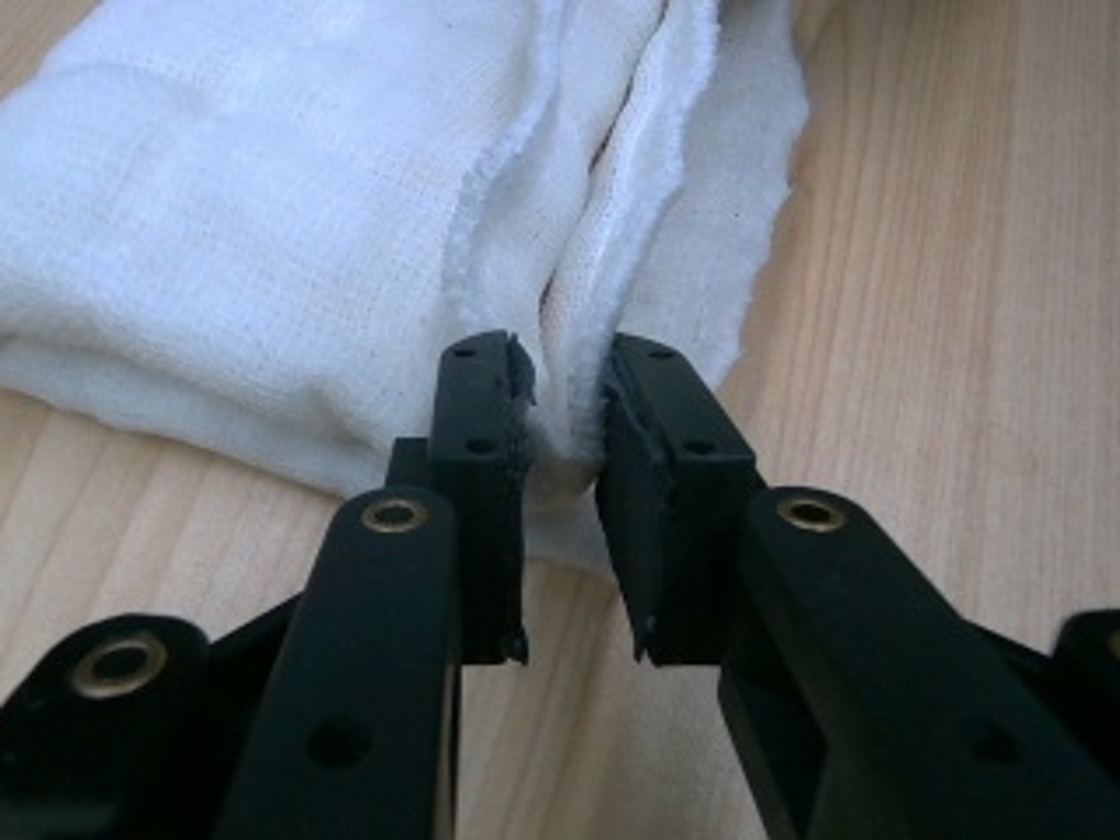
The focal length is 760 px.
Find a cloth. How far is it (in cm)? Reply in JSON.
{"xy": [285, 187], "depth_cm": 11.3}
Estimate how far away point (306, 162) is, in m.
0.117
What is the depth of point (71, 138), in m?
0.114
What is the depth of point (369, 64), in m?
0.132
